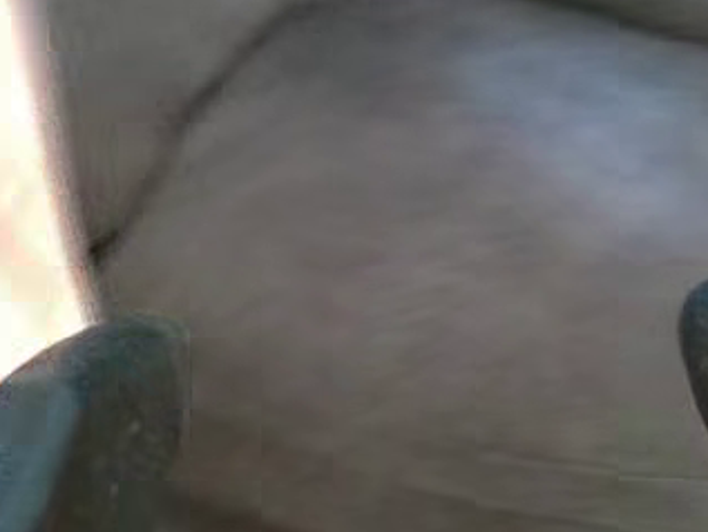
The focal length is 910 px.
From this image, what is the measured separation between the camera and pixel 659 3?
909mm

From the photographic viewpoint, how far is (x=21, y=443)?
66 mm

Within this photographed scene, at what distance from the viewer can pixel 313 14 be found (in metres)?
0.853

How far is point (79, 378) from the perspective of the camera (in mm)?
73

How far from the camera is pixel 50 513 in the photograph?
61 mm

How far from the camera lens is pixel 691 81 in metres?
0.871

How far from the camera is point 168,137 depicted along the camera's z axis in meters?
0.591

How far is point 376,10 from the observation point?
882 millimetres

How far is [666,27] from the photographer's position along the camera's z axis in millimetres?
916
